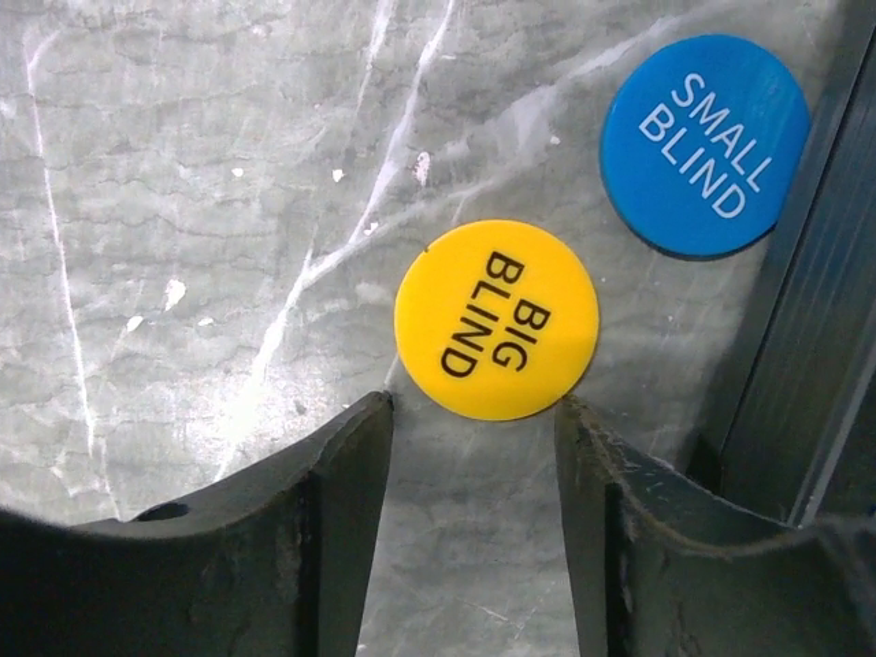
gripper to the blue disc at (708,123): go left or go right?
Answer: For the blue disc at (708,123), it's right.
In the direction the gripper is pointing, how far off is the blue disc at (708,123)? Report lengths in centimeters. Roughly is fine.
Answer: Around 4 cm forward.
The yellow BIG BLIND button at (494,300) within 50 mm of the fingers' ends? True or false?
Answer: True.
